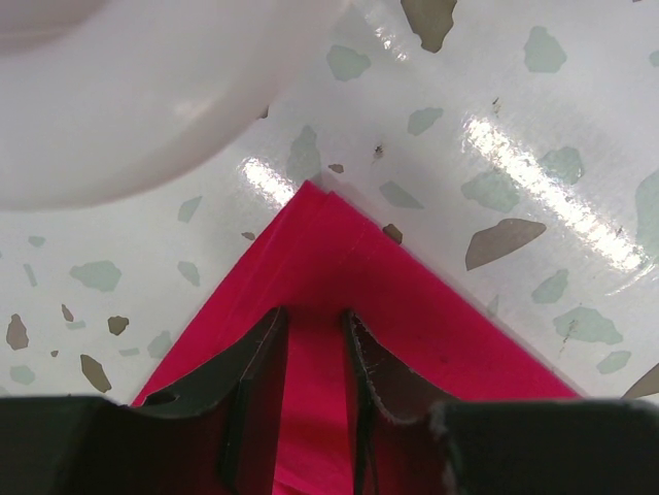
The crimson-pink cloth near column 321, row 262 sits two centimetres from the gripper's fingertips.
